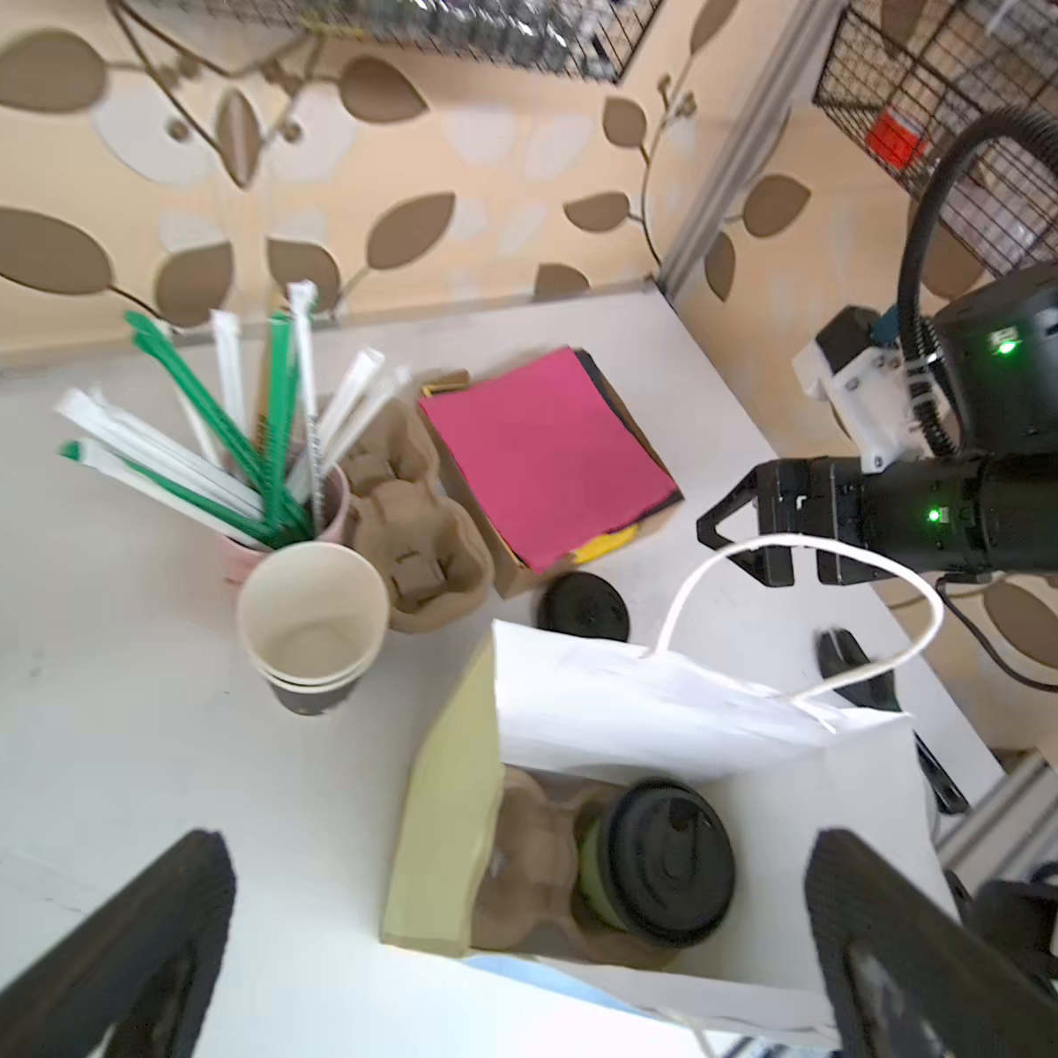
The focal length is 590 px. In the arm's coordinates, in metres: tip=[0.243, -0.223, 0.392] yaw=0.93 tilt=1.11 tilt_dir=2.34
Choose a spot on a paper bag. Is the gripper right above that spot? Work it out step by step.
Paper bag: pixel (557, 703)
Going straight down, the gripper lands at: (346, 955)
Offset right in the image ≈ 0.080 m
Offset up in the image ≈ 0.100 m
Image right, in the arm's axes = (cos(yaw), sin(yaw)) = (cos(0.93), sin(0.93)) = (0.598, 0.802)
Image up, in the arm's axes = (-sin(yaw), cos(yaw)) = (-0.802, 0.598)
Move = offset right × image right + offset up × image up = 0.080 × (0.598, 0.802) + 0.100 × (-0.802, 0.598) = (-0.032, 0.124) m
Goal = tip + move = (0.243, -0.223) + (-0.032, 0.124) = (0.211, -0.099) m
Distance to move = √((-0.032)² + 0.124²) = 0.128 m
Lined up (within 0.02 m)? 0.128 ≥ 0.02, so no
